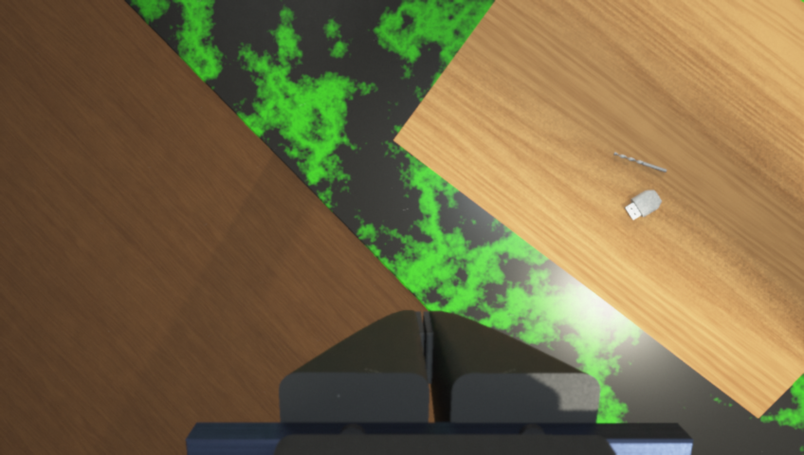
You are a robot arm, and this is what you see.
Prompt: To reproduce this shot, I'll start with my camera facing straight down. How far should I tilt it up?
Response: about 9°

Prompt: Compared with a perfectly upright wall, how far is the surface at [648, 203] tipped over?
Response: about 90°

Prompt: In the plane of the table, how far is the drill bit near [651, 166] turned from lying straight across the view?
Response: about 19°

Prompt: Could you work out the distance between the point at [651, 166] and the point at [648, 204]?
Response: about 3.6 cm

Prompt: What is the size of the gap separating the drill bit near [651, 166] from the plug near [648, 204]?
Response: about 1.9 cm

